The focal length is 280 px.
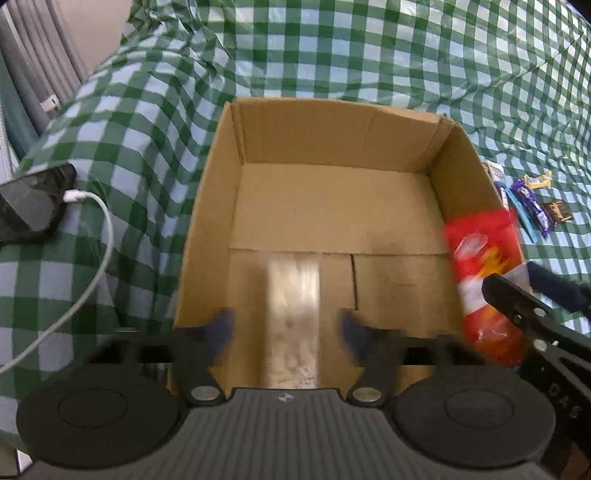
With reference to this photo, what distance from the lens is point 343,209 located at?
314 millimetres

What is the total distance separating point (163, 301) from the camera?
0.904 ft

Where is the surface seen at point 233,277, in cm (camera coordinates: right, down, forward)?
(-5.4, 3.0, 27.1)

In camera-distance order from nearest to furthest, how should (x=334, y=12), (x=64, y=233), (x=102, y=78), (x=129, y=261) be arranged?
(x=64, y=233)
(x=129, y=261)
(x=102, y=78)
(x=334, y=12)

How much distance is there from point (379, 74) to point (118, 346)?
539 millimetres

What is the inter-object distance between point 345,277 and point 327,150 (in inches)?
6.23

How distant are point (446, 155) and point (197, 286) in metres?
0.315

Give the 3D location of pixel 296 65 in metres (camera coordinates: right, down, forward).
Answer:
(0.015, -0.332, 0.423)

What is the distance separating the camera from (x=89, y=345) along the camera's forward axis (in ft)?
0.556

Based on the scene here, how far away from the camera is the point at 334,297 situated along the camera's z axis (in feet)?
0.866

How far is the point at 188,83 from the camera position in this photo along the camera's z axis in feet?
1.155

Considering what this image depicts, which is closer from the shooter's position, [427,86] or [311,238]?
[311,238]

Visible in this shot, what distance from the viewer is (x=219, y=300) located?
0.241 m

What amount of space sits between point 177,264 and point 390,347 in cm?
27.4

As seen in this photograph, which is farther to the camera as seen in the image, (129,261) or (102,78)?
(102,78)

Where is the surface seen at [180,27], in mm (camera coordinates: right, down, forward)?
(-189, -386, 341)

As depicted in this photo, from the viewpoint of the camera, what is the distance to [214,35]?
14.59 inches

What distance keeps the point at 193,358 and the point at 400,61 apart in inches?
21.74

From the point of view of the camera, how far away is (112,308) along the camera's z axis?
0.205 m

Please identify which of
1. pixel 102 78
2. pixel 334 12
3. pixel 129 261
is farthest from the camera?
pixel 334 12

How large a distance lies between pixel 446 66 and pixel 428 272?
0.415 meters

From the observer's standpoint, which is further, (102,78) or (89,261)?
(102,78)

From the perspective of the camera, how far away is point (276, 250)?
28.6 centimetres
